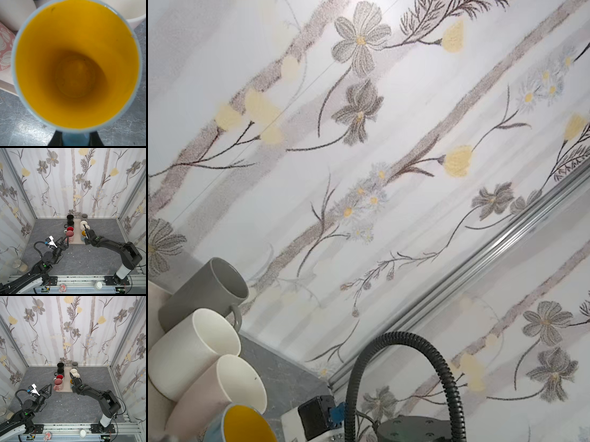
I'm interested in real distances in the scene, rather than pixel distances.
I'm wondering how far the spot at <352, 134> is from the spot at <259, 218>. Answer in a sentence.

Measured point to point, the spot at <259, 218> and the spot at <352, 134> are 224 mm apart.

does the camera sit more than 400 mm from the spot at <151, 187>
Answer yes or no.

Yes

What's the depth of the spot at <370, 191> in this frame? Answer in a sentence.

The camera sees the spot at <370, 191> at a depth of 748 mm.

